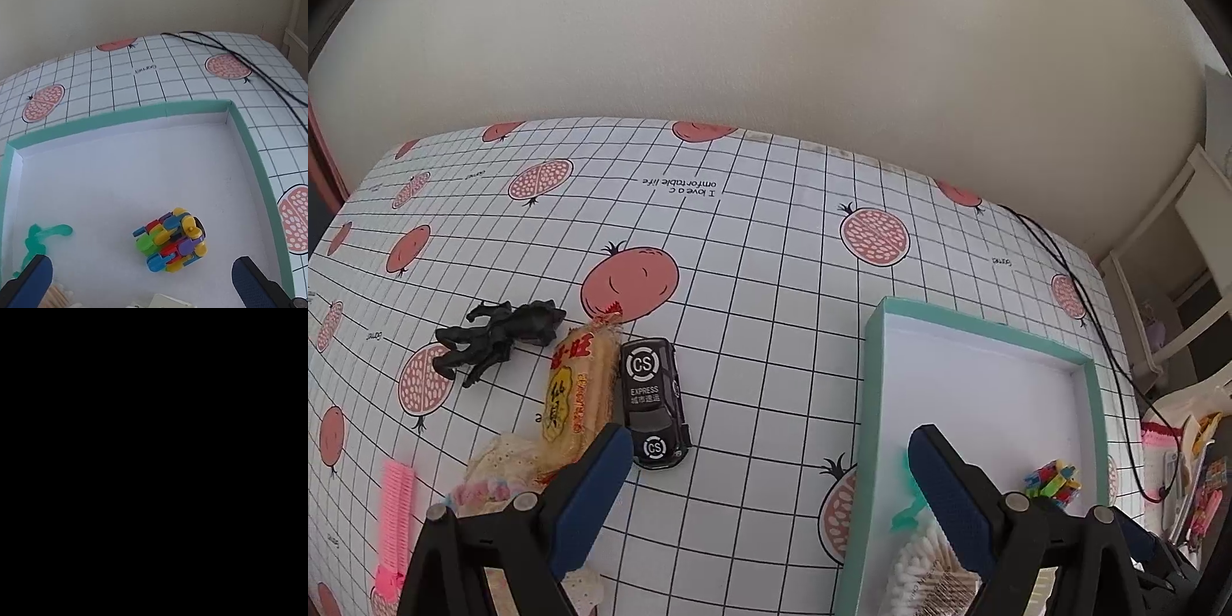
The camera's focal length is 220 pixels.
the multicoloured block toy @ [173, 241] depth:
12.8 centimeters
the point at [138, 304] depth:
13.0 centimeters
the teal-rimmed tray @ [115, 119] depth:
20.1 centimeters
